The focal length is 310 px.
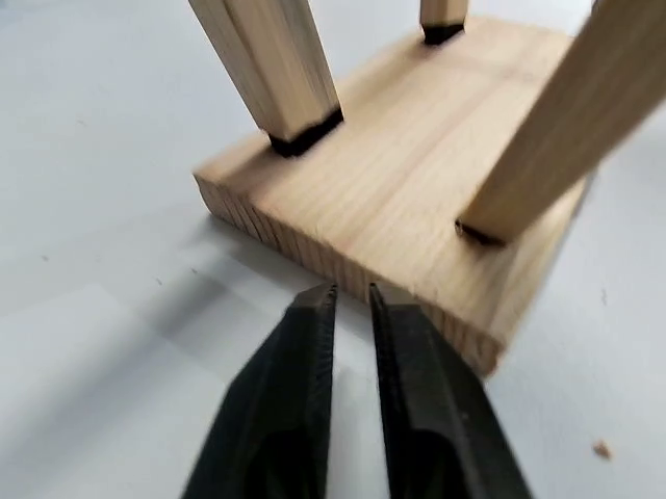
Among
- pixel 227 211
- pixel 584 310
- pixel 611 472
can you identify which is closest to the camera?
pixel 611 472

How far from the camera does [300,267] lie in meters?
0.14

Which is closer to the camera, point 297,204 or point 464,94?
point 297,204

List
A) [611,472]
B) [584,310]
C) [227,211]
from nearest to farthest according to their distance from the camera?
[611,472] < [584,310] < [227,211]

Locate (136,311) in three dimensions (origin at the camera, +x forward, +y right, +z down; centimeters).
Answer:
(12.4, -8.1, 1.6)

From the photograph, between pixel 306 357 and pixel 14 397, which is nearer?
pixel 306 357

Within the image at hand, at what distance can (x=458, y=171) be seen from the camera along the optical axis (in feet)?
0.44

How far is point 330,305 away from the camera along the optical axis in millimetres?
84

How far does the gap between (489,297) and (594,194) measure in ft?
0.34

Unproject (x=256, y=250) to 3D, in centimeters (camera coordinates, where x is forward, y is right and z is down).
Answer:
(14.1, -3.9, -0.9)

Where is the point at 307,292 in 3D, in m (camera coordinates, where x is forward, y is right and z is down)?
(0.089, -0.010, 0.006)

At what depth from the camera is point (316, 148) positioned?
145 mm

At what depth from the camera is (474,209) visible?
108mm

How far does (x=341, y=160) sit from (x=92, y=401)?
12.8 cm

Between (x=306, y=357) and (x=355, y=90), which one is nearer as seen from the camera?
(x=306, y=357)

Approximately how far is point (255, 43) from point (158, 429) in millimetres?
129

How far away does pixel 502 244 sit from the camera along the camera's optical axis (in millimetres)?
110

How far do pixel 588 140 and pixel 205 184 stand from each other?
136 millimetres

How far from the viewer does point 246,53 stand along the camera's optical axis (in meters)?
0.11

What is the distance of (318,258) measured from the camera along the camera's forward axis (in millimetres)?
123

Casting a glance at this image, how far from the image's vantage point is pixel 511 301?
0.10m

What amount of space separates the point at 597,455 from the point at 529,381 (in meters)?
0.03
